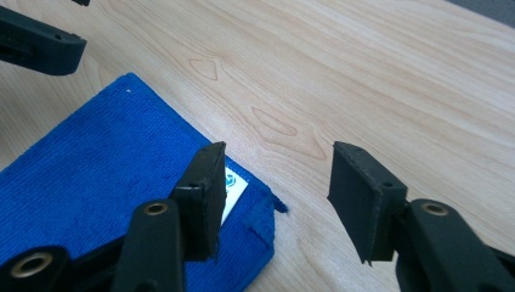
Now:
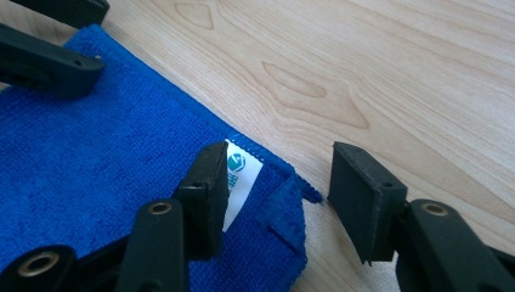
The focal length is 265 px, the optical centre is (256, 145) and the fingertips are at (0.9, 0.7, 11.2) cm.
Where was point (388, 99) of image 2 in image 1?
[341, 138]
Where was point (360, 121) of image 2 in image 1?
[320, 154]
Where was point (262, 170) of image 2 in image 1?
[247, 188]
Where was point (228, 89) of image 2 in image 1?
[226, 127]
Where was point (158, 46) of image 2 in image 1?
[176, 92]
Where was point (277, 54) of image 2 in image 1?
[263, 101]
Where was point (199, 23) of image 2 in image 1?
[207, 75]
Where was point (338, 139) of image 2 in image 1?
[303, 167]
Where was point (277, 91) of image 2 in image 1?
[261, 130]
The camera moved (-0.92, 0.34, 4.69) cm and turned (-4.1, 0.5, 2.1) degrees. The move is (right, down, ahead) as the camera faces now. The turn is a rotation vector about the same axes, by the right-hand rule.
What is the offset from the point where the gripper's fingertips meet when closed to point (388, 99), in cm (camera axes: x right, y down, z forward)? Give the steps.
Match in image 1: (341, 138)
Lens distortion: small
Without the rotation = (341, 138) rotated by (4.1, -0.5, -2.1) degrees = (338, 116)
Disparity in x = 338 - 388 = -50 px
Pixels from centre = 338 - 256 = 82 px
Depth = (focal length · move right - pixels from centre · move ahead) / disparity = (265 · (-0.92) - 82 · 4.69) / (-50) = (-243.8 - 384.58) / (-50) = -628.38 / (-50) = 12.6 cm
Right of the camera = (x - centre x) · depth / focal length = (388 - 256) · 12.6 / 265 = 6.3 cm
Down from the camera = (y - centre y) · depth / focal length = (99 - 145) · 12.6 / 265 = -2.2 cm
From the fingertips = (right, down, depth) - fingertips = (6.3, -2.2, 12.6) - (0.9, 0.7, 11.2) = (5.4, -2.9, 1.4) cm
If I closed now, would that point be between the fingertips? no
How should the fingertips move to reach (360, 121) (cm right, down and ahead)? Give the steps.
Match in image 1: (320, 154)
Lens distortion: small
Without the rotation = (320, 154) rotated by (4.1, -0.5, -2.1) degrees = (318, 133)
Disparity in x = 318 - 360 = -42 px
Pixels from centre = 318 - 256 = 62 px
Depth = (focal length · move right - pixels from centre · move ahead) / disparity = (265 · (-0.92) - 62 · 4.69) / (-42) = (-243.8 - 290.78) / (-42) = -534.58 / (-42) = 12.7 cm
Right of the camera = (x - centre x) · depth / focal length = (360 - 256) · 12.7 / 265 = 5.0 cm
Down from the camera = (y - centre y) · depth / focal length = (121 - 145) · 12.7 / 265 = -1.2 cm
From the fingertips = (right, down, depth) - fingertips = (5.0, -1.2, 12.7) - (0.9, 0.7, 11.2) = (4.1, -1.9, 1.5) cm
If I closed now, would that point be between the fingertips? no
